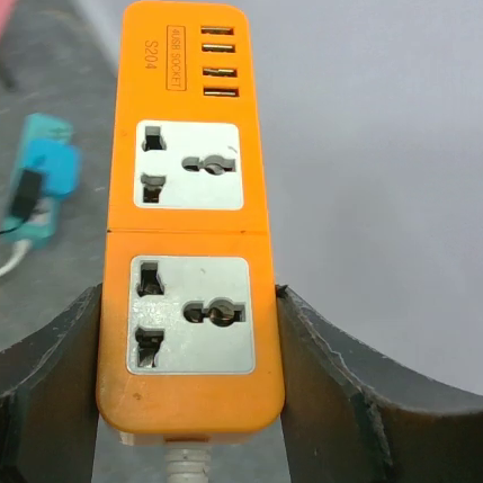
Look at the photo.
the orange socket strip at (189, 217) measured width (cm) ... 4.7
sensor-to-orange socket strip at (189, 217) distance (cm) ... 14.4
